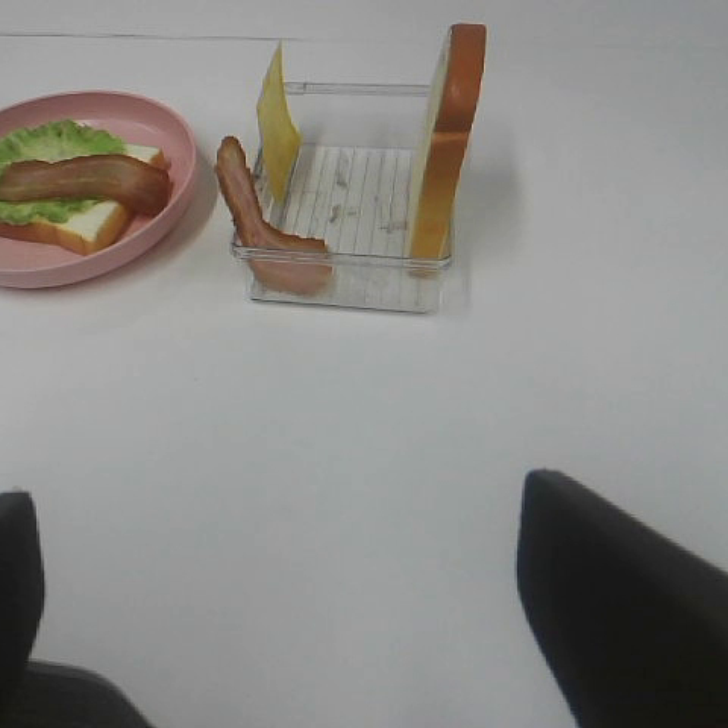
- Would the pinched bacon strip near (x=120, y=178) remain out ahead of the end effector after it moves 0.2 m forward? Answer yes or no.
- Yes.
- Is the pinched bacon strip near (x=120, y=178) to your left, gripper-wise? Answer yes or no.
- Yes.
